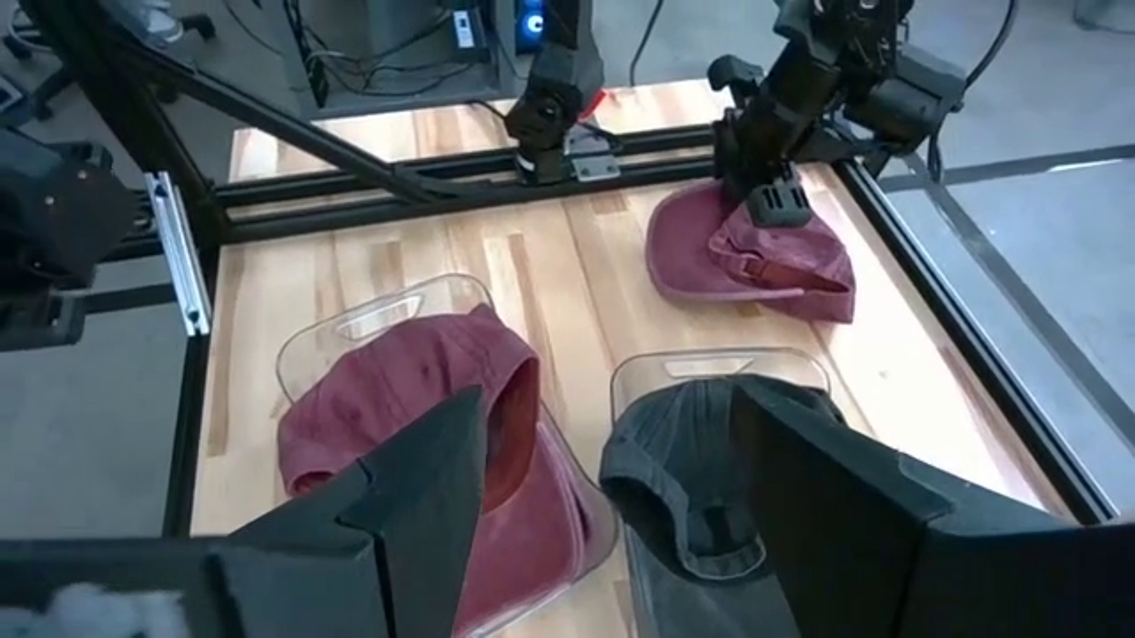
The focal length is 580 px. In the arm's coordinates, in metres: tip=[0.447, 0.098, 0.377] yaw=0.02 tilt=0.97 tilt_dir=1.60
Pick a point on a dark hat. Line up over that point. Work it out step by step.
Dark hat: pixel (712, 465)
Going straight down, the gripper lands: below the image
Error right in the image: about 0.100 m
Error up in the image: about 0.118 m
Image right, in the arm's axes = (cos(yaw), sin(yaw)) = (cos(0.02), sin(0.02)) = (1.000, 0.020)
Image up, in the arm's axes = (-sin(yaw), cos(yaw)) = (-0.020, 1.000)
Move = error right * image right + error up * image up = 0.100 * (1.000, 0.020) + 0.118 * (-0.020, 1.000) = (0.098, 0.120) m
Goal = tip + move = (0.447, 0.098) + (0.098, 0.120) = (0.545, 0.218) m
Length of the move = sqrt(0.098^2 + 0.120^2) = 0.155 m
Lined up before moving (within 0.02 m)? 0.155 >= 0.02, so no
